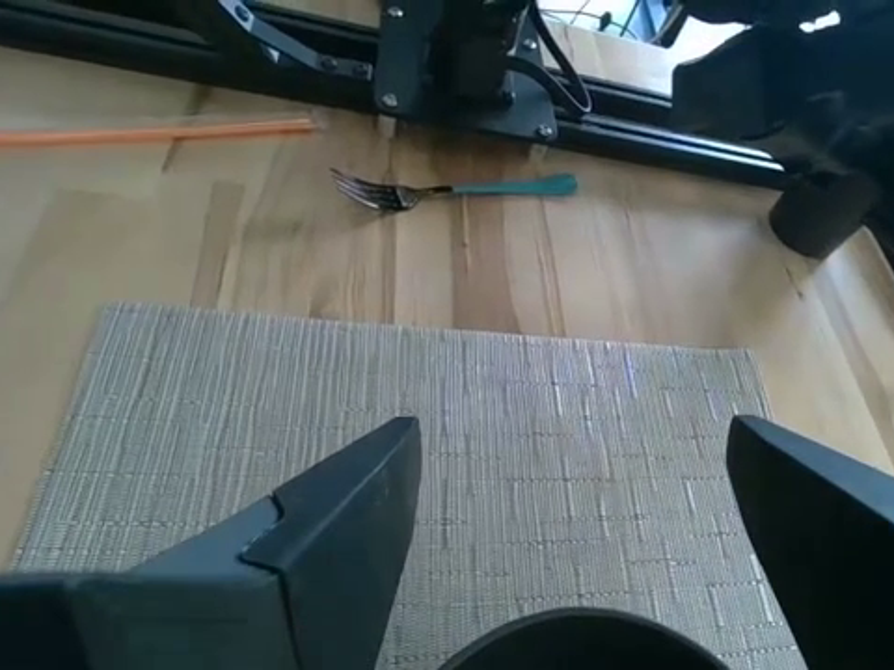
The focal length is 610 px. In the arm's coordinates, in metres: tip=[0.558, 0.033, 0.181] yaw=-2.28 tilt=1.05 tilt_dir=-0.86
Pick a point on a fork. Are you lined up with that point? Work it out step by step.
Fork: at (451, 187)
Where the gripper would land if it went straight down: (442, 649)
Error right in the image ≈ -0.020 m
Error up in the image ≈ 0.272 m
Image right, in the arm's axes = (cos(yaw), sin(yaw)) = (cos(-2.28), sin(-2.28)) = (-0.651, -0.759)
Image up, in the arm's axes = (-sin(yaw), cos(yaw)) = (0.759, -0.651)
Move = error right × image right + error up × image up = -0.020 × (-0.651, -0.759) + 0.272 × (0.759, -0.651) = (0.219, -0.162) m
Target = tip + move = (0.558, 0.033) + (0.219, -0.162) = (0.777, -0.129) m
Length of the move = √(0.219² + (-0.162)²) = 0.272 m
Lined up (within 0.02 m)? 0.272 ≥ 0.02, so no
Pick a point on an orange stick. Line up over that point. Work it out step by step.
Orange stick: at (116, 133)
Where the gripper would land if it went straight down: (442, 649)
Error right in the image ≈ -0.214 m
Error up in the image ≈ 0.251 m
Image right, in the arm's axes = (cos(yaw), sin(yaw)) = (cos(-2.28), sin(-2.28)) = (-0.651, -0.759)
Image up, in the arm's axes = (-sin(yaw), cos(yaw)) = (0.759, -0.651)
Move = error right × image right + error up × image up = -0.214 × (-0.651, -0.759) + 0.251 × (0.759, -0.651) = (0.330, -0.001) m
Target = tip + move = (0.558, 0.033) + (0.330, -0.001) = (0.888, 0.032) m
Length of the move = √(0.330² + (-0.001)²) = 0.330 m
Already lined up (within 0.02 m)? 0.330 ≥ 0.02, so no
